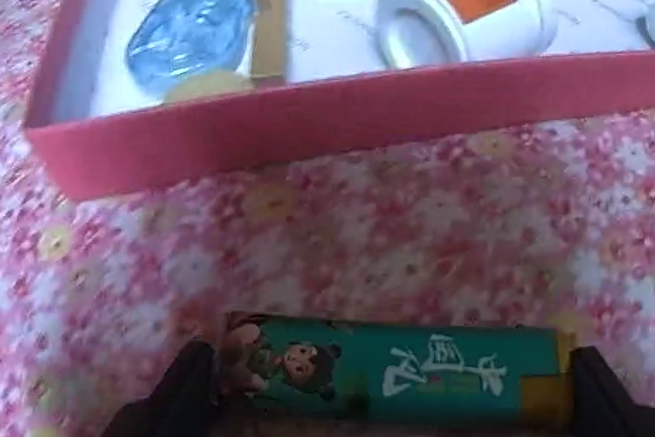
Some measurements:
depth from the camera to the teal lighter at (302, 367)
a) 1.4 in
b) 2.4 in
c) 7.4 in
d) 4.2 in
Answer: d
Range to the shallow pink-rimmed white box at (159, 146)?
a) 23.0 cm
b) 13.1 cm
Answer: b
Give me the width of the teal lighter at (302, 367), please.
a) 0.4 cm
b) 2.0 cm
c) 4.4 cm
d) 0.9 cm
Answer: b
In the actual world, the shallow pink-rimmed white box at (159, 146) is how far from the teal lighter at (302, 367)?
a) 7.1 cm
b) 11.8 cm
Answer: a
